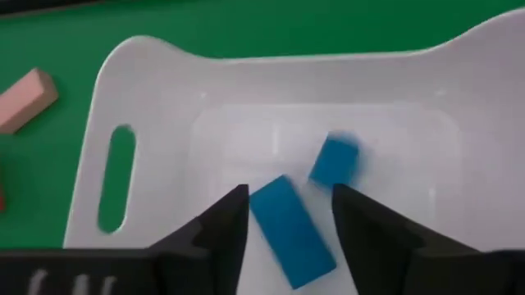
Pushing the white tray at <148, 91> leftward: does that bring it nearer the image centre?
no

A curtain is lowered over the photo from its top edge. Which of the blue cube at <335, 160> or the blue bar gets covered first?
the blue cube

